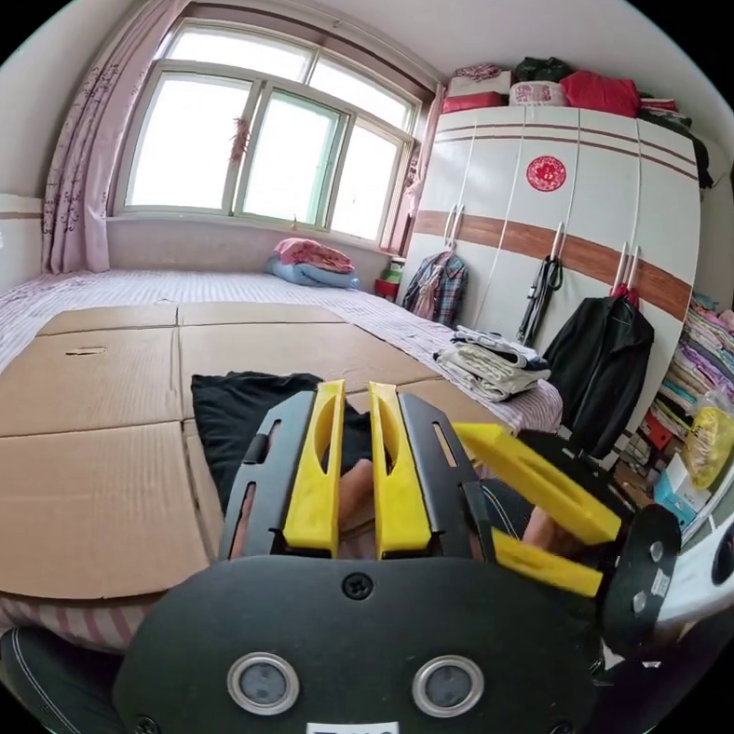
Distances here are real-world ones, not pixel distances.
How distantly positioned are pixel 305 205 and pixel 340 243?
28.65 inches

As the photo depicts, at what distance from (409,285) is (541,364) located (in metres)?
2.485

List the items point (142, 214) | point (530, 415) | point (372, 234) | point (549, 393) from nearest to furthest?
1. point (530, 415)
2. point (549, 393)
3. point (142, 214)
4. point (372, 234)

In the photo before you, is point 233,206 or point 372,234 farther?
point 372,234

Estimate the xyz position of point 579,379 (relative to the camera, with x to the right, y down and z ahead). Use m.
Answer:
(1.884, 0.079, 1.886)

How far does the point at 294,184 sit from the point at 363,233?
49.47 inches

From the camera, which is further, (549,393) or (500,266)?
(500,266)

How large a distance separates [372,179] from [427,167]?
830 millimetres

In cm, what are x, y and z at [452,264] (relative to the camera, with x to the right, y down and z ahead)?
(103.2, -123.9, 295.4)

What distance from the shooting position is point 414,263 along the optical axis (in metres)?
3.507

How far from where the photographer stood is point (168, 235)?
7.487 ft

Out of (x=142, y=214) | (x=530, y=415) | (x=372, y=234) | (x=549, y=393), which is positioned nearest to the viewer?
(x=530, y=415)

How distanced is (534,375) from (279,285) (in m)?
2.300

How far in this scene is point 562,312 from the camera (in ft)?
7.057

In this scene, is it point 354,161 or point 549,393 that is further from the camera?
point 354,161

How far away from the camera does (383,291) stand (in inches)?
151.26

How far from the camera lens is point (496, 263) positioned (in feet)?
8.678

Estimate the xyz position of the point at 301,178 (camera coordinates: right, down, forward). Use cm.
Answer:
(-82.4, -252.7, 292.4)

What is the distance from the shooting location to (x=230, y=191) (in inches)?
97.29

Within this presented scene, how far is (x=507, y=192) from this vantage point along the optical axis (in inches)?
93.59

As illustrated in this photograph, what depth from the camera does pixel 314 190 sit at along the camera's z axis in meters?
3.097

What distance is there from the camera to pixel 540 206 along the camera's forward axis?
83.59 inches

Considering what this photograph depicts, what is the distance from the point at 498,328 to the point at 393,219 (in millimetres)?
2351
